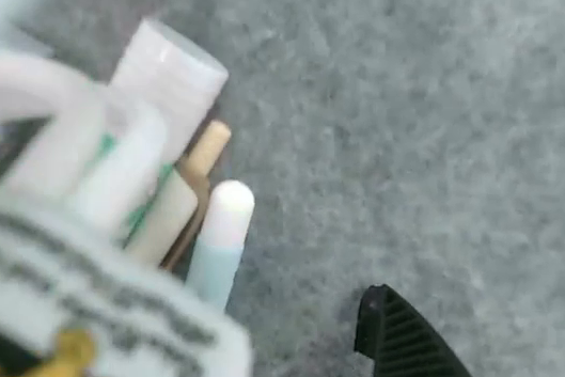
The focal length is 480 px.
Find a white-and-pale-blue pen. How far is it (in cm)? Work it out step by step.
Pixel: (219, 234)
Edges: (198, 236), (243, 249)
Span in pixels = √((243 − 198)² + (249 − 236)²) = 47 px
Real span ≈ 1.1 cm
Distance from the camera = focal length × real span / span in pixels = 480 × 1.1 / 47 = 11.2 cm
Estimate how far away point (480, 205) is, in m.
0.111
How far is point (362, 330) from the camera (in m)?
0.117
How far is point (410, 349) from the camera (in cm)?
9.9
